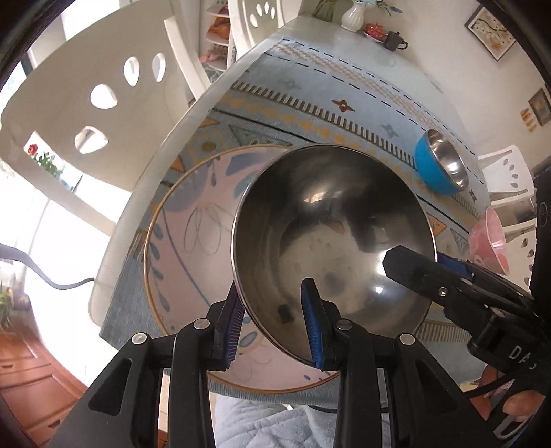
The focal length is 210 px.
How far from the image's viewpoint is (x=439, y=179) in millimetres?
237

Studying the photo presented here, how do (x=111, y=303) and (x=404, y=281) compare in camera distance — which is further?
(x=111, y=303)

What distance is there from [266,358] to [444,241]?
0.323 metres

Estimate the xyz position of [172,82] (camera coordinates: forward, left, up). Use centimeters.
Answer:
(26.8, 17.4, 25.3)

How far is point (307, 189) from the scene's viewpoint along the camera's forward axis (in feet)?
0.435

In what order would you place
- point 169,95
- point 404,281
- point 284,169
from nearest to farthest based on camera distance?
point 404,281 → point 284,169 → point 169,95

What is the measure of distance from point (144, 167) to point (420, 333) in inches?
18.35

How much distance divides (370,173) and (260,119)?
0.186 metres

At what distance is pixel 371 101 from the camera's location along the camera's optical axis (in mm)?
331

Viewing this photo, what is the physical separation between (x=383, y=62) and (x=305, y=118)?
536mm

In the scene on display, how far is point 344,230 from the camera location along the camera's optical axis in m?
0.143

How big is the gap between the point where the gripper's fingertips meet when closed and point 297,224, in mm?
42

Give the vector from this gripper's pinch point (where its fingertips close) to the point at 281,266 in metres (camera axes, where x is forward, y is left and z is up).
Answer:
(0.003, -0.005, 0.012)

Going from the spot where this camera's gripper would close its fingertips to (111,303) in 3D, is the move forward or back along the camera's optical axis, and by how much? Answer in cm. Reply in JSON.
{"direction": "forward", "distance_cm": 2.0}

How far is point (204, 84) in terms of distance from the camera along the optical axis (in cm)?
33.7

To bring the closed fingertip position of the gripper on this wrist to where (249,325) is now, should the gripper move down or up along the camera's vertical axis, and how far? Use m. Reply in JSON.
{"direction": "down", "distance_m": 0.033}

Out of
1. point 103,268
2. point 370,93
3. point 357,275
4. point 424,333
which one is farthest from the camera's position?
point 370,93

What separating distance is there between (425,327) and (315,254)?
0.220m

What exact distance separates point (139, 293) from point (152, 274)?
6.3 centimetres

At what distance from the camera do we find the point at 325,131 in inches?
10.57

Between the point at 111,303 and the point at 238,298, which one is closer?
the point at 238,298

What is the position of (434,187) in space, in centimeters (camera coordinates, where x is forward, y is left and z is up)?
(26.1, -25.7, 6.7)

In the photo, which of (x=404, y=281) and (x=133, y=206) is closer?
(x=404, y=281)

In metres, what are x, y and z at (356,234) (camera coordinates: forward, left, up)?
(0.141, -0.058, -0.003)

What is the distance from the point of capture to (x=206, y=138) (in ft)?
0.740

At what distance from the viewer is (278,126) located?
0.253 metres

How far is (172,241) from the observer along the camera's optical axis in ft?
0.440
